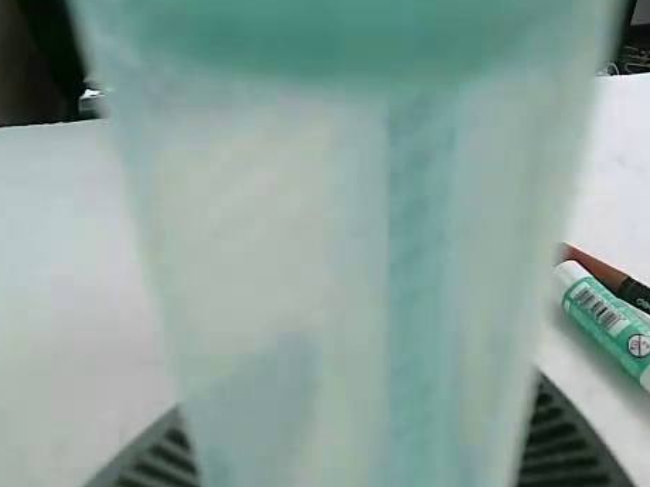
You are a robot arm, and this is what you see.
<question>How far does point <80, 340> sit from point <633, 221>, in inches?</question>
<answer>10.0</answer>
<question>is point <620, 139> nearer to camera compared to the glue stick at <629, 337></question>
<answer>nope</answer>
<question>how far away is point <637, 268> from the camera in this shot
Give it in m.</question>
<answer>0.287</answer>
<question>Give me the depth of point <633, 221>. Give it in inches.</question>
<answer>12.1</answer>
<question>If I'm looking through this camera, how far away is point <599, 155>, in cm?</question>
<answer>34.1</answer>
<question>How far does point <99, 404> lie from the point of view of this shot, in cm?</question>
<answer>23.3</answer>
